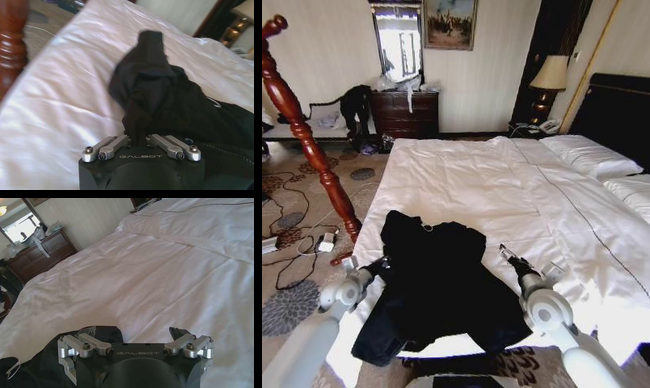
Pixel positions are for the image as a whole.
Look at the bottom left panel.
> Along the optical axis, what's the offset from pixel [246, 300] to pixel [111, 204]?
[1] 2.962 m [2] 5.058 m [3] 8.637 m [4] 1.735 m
1
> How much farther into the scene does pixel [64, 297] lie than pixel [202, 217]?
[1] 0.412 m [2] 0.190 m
2
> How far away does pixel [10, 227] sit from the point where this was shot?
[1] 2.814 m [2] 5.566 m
1
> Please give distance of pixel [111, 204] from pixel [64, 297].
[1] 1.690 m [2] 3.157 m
2
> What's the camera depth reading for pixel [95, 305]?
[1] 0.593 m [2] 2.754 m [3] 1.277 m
1
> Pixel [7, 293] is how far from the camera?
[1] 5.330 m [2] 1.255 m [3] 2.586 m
3
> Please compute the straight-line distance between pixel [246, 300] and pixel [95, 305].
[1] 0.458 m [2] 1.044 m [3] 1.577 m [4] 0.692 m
1
